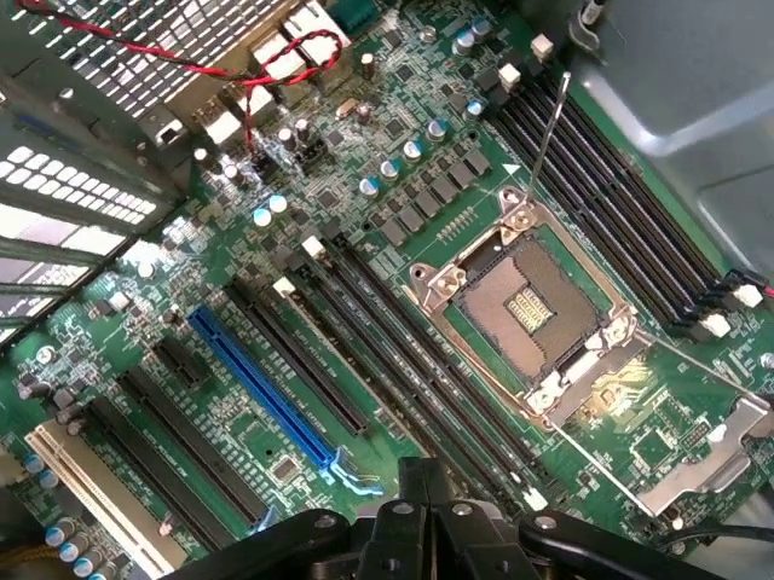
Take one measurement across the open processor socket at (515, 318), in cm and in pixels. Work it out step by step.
Physical span ≈ 7.8 cm
Edge pixels: (469, 360), (587, 254)
Span in the image = √((587 - 469)² + (360 - 254)²) = 159 px
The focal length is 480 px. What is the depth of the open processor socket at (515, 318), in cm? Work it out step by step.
Depth = focal length × physical span / span in the image = 480 × 7.8 / 159 = 23.5 cm
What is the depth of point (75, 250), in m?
0.189
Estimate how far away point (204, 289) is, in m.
0.218
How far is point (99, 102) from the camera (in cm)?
15.9
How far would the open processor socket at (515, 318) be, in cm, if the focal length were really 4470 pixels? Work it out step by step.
Depth = focal length × physical span / span in the image = 4470 × 7.8 / 159 = 219.3 cm
